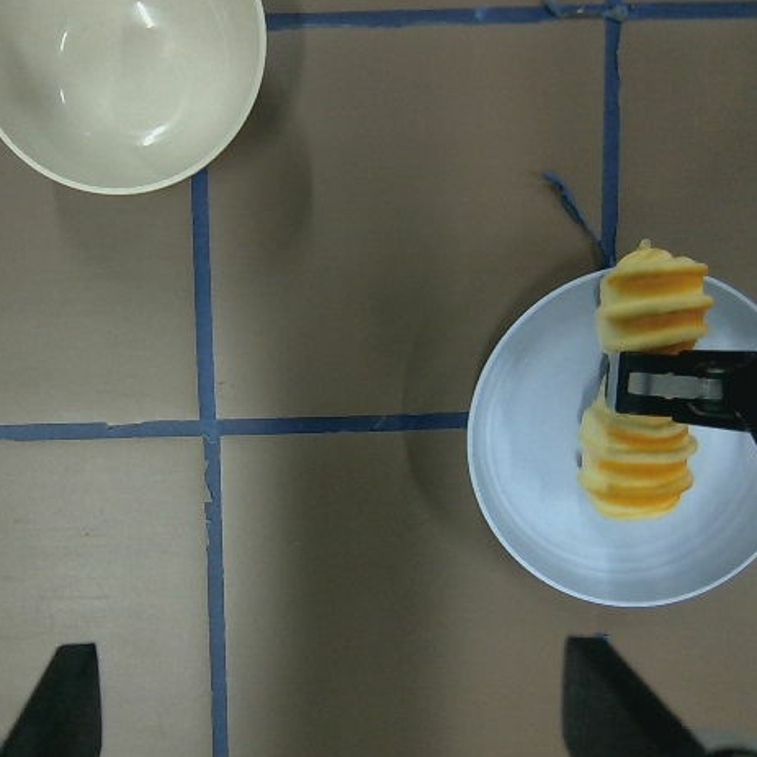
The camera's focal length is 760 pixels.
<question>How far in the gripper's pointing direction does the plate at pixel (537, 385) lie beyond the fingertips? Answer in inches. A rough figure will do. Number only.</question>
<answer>12</answer>
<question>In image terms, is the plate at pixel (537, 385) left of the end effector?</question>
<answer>no</answer>
